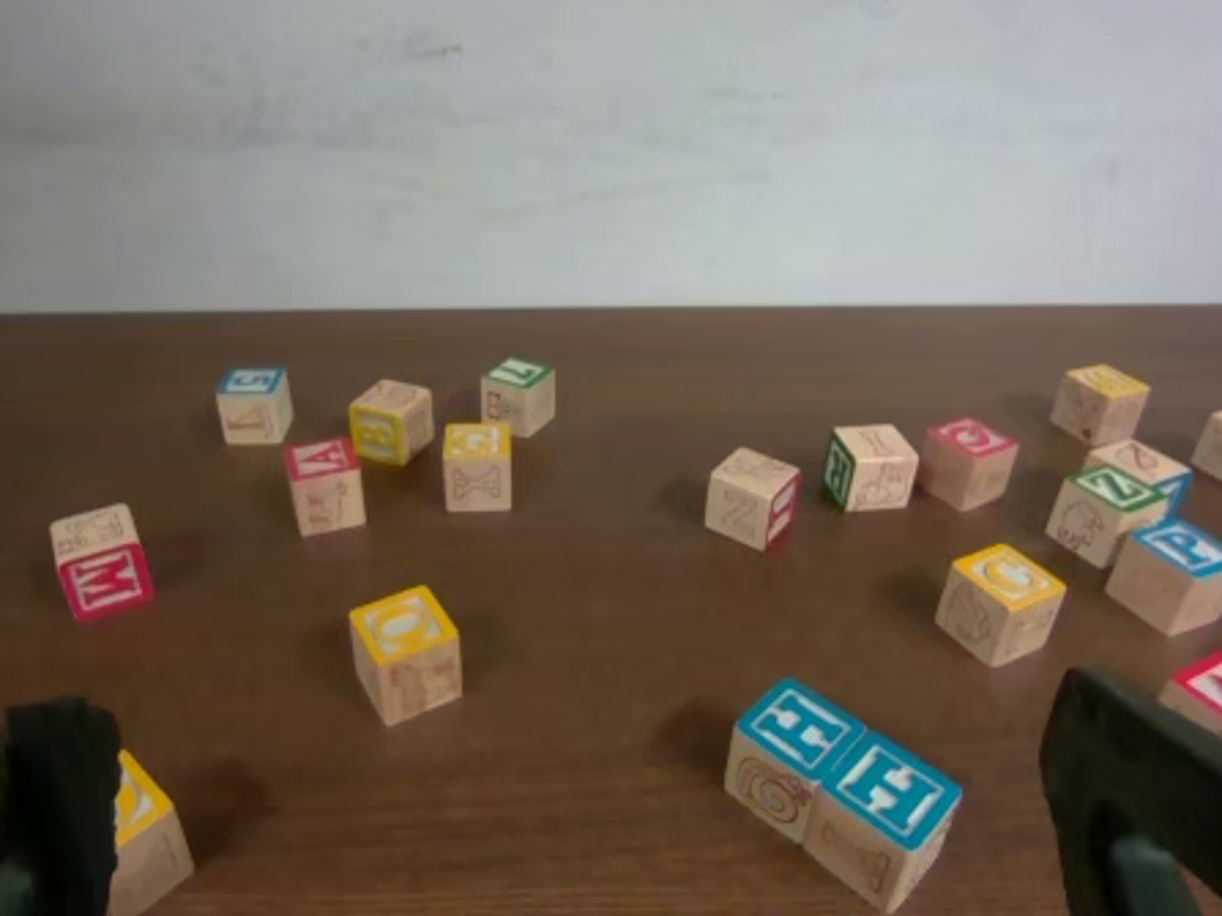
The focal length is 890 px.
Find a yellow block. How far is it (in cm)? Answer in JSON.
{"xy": [403, 624], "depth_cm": 31.2}
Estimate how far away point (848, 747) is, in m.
0.268
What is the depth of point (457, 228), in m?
0.603
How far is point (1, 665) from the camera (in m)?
0.334
